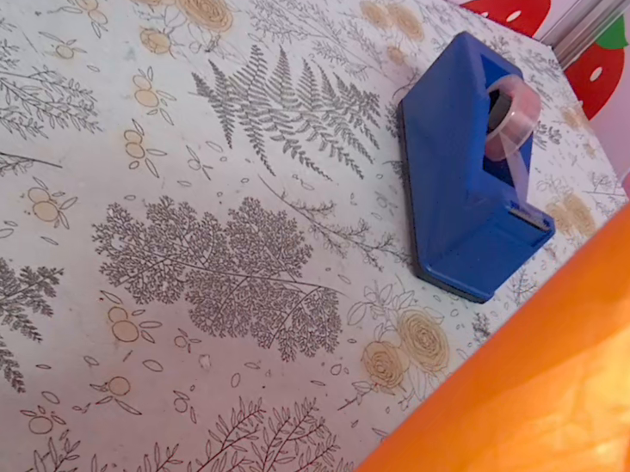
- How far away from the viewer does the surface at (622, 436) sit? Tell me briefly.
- Somewhere near 9.2 cm.
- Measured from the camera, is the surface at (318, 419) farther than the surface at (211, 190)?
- No
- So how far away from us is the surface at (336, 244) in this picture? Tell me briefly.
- Looks like 34.7 cm.
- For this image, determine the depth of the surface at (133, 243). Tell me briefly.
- It's about 26.8 cm away.
